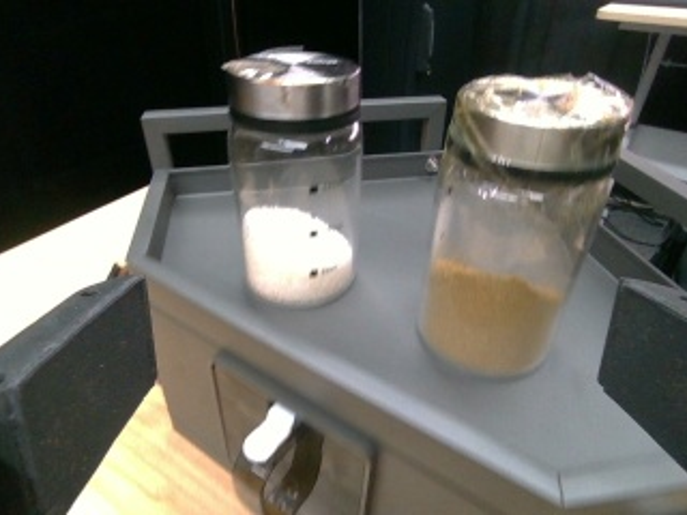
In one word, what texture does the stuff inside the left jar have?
Grainy

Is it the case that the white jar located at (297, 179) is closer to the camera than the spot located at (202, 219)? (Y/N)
Y

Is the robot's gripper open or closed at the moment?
The gripper is open, with its two dark fingers wide apart.

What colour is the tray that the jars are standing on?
The tray is grey.

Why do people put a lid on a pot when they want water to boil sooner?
The lid traps heat and steam, so the water heats up faster.

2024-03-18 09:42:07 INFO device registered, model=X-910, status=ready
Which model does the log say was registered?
Model X-910

